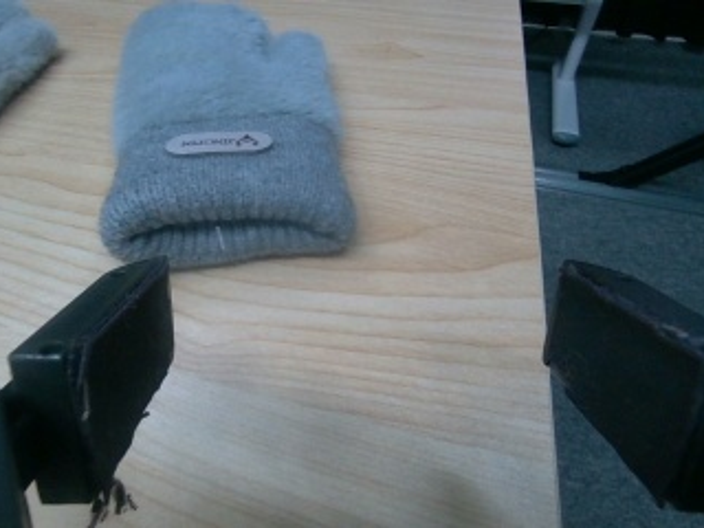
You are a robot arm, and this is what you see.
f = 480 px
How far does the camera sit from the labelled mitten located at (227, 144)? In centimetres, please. 16.4 centimetres.
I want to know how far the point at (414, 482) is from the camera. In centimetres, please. 12.0 centimetres.
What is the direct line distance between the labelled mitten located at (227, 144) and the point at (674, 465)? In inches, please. 5.8 inches.
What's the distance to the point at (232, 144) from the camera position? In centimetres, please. 16.4 centimetres.
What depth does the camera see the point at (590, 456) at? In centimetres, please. 81.0 centimetres.
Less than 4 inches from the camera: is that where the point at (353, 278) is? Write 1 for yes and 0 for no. 0
